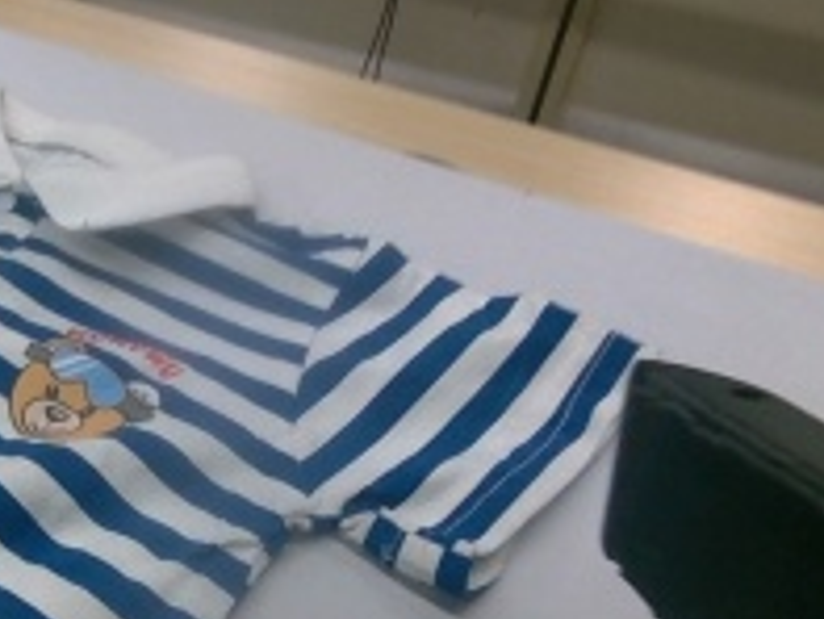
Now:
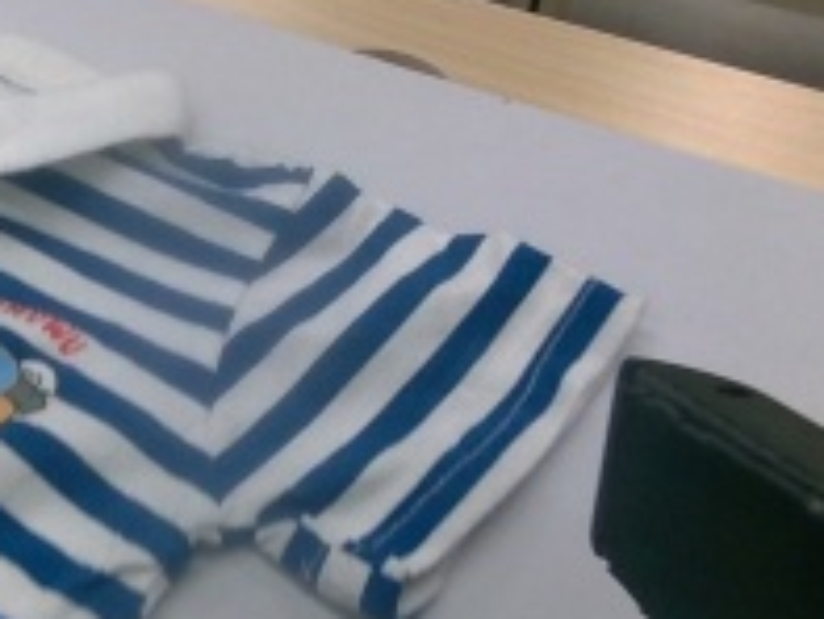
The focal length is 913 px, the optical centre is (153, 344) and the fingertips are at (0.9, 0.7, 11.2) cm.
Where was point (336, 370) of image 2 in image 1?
[399, 397]
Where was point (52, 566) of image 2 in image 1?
[169, 541]
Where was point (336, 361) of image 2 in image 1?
[399, 391]
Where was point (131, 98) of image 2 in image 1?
[210, 174]
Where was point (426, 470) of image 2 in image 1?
[482, 476]
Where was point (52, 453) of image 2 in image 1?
[162, 453]
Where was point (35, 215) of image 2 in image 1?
[128, 268]
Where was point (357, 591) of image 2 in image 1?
[432, 568]
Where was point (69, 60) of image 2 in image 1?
[148, 146]
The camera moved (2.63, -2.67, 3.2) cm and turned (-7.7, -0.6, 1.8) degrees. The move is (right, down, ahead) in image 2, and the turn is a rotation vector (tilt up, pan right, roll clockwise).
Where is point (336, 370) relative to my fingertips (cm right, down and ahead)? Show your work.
In image 1: (399, 397)
Lens distortion: small
With the camera's turn undone = (399, 397) rotated by (7.7, 0.6, -1.8) degrees = (409, 266)
Parallax in y = 266 - 370 = -104 px
Pixels from centre = 266 - 344 = -78 px
Depth = (focal length · move down - pixels from centre · move ahead) / parallax = (913 · (-2.67) - (-78) · 3.2) / (-104) = (-2437.71 - (-249.6)) / (-104) = -2188.11 / (-104) = 21.0 cm
Right of the camera = (x - centre x) · depth / focal length = (336 - 153) · 21.0 / 913 = 4.2 cm
Down from the camera = (y - centre y) · depth / focal length = (370 - 344) · 21.0 / 913 = 0.6 cm
From the fingertips = (right, down, depth) - fingertips = (4.2, 0.6, 21.0) - (0.9, 0.7, 11.2) = (3.3, -0.1, 9.8) cm
Is that point where the fingertips would close? no
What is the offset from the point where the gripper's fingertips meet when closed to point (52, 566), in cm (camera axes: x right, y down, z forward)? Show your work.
In image 1: (169, 541)
Lens distortion: small
With the camera's turn undone = (169, 541) rotated by (7.7, 0.6, -1.8) degrees = (182, 415)
Parallax in y = 415 - 566 = -151 px
Pixels from centre = 415 - 344 = 71 px
Depth = (focal length · move down - pixels from centre · move ahead) / parallax = (913 · (-2.67) - 71 · 3.2) / (-151) = (-2437.71 - 227.2) / (-151) = -2664.91 / (-151) = 17.6 cm
Right of the camera = (x - centre x) · depth / focal length = (52 - 153) · 17.6 / 913 = -1.9 cm
Down from the camera = (y - centre y) · depth / focal length = (566 - 344) · 17.6 / 913 = 4.3 cm
From the fingertips = (right, down, depth) - fingertips = (-1.9, 4.3, 17.6) - (0.9, 0.7, 11.2) = (-2.8, 3.6, 6.4) cm
Is that point where the fingertips would close? no
